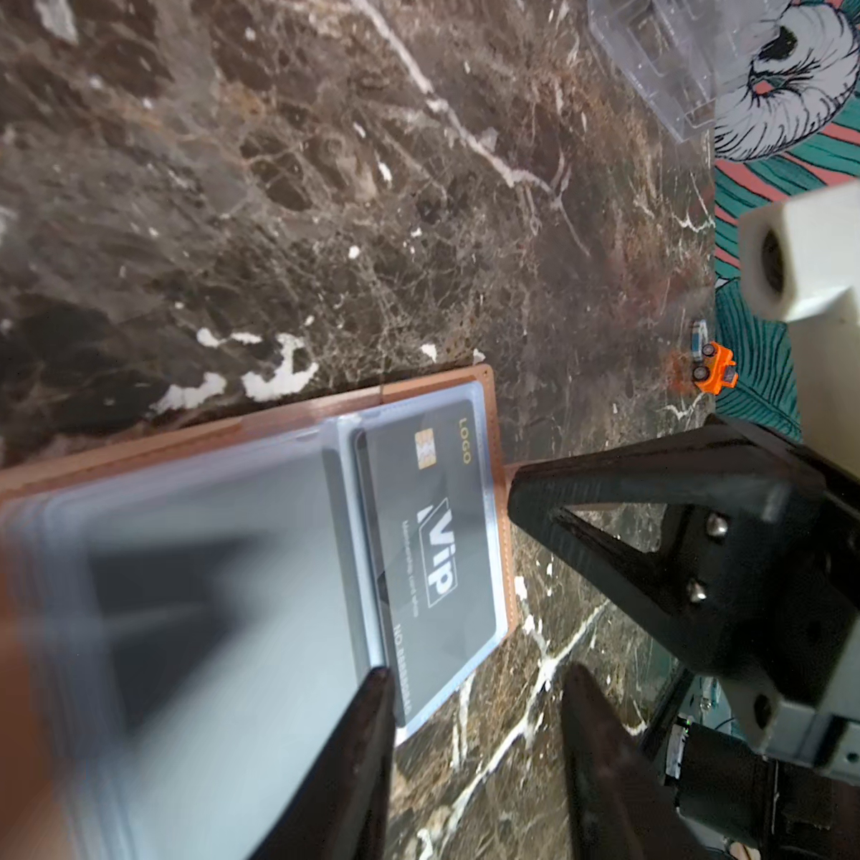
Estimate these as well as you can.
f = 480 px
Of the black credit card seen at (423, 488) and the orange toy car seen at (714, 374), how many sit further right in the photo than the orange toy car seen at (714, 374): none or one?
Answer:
none
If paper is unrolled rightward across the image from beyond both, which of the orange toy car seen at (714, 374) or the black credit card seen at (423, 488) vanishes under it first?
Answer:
the black credit card
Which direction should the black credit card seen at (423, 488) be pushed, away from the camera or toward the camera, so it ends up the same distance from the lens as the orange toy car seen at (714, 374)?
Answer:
away from the camera
